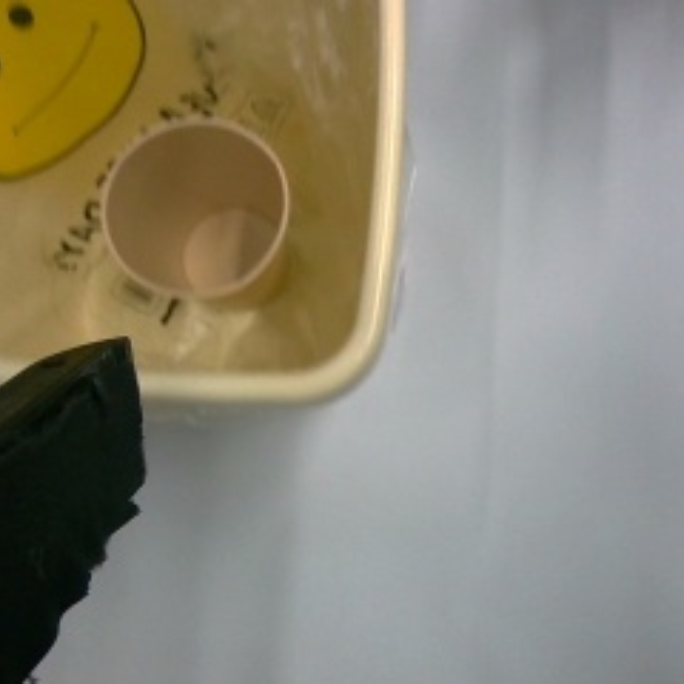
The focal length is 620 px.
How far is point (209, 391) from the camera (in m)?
0.175
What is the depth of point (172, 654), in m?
0.301
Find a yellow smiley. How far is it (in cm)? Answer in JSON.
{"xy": [29, 69], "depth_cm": 23.2}
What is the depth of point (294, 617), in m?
0.307
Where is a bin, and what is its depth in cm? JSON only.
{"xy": [209, 349], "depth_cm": 31.6}
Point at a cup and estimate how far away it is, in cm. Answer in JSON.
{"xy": [198, 215], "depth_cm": 31.1}
